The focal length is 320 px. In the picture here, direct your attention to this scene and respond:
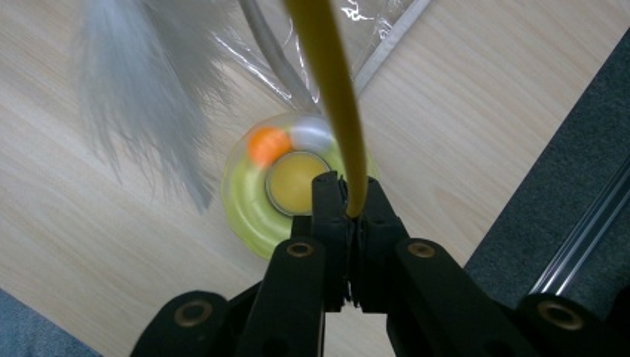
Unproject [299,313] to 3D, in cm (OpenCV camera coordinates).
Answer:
(-0.2, 2.3, 5.5)

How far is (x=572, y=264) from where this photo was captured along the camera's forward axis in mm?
978

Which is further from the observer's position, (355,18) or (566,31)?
(566,31)

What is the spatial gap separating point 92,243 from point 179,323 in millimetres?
233

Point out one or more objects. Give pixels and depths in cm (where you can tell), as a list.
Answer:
- thin yellow rod [332, 95]
- whitish ball [312, 134]: 16.7 cm

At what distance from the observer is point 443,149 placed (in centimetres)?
26.2

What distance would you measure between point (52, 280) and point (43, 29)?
0.19 m

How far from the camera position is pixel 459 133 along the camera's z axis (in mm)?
264

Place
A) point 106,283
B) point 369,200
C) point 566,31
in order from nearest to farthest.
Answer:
point 369,200, point 106,283, point 566,31

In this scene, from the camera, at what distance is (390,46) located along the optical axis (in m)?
0.25

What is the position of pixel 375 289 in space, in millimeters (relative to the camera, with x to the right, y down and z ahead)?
(16, 28, 83)

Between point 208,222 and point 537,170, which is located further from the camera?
point 537,170

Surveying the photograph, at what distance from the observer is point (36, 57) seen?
238mm

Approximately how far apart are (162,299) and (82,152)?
0.13m

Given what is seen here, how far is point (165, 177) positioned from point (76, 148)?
0.07 meters

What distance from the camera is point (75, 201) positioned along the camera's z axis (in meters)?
0.24

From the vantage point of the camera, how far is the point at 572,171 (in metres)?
0.98

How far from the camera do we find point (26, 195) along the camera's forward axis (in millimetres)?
237
